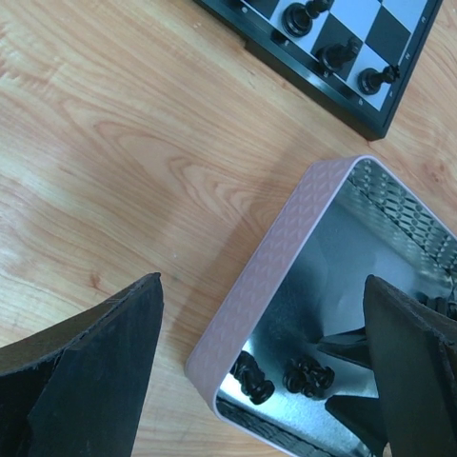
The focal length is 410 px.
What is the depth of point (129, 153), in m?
0.231
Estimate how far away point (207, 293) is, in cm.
25.6
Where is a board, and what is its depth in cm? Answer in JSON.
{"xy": [388, 24], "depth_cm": 28.3}
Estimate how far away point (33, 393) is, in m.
0.065
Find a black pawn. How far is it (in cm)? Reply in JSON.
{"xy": [372, 78], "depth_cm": 26.8}
